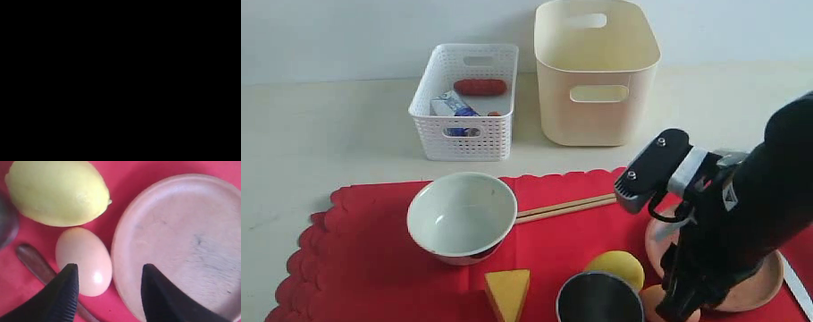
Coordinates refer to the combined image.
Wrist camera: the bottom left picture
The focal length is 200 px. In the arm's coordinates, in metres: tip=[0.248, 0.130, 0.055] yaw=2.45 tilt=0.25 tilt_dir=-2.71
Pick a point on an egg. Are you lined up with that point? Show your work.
Egg: at (84, 261)
Going straight down, the gripper lands at: (105, 261)
Offset right in the picture ≈ -0.015 m
Offset up in the picture ≈ 0.001 m
Picture right, in the arm's axes = (cos(yaw), sin(yaw)) = (cos(2.45), sin(2.45)) = (-0.770, 0.638)
Picture up, in the arm's axes = (-sin(yaw), cos(yaw)) = (-0.638, -0.770)
Move = offset right · picture right + offset up · picture up = -0.015 · (-0.770, 0.638) + 0.001 · (-0.638, -0.770) = (0.011, -0.010) m
New position = tip + move = (0.248, 0.130) + (0.011, -0.010) = (0.259, 0.120) m
Distance to move = √(0.011² + (-0.010)²) = 0.015 m
Lined up (within 0.02 m)? 0.015 < 0.02, so yes
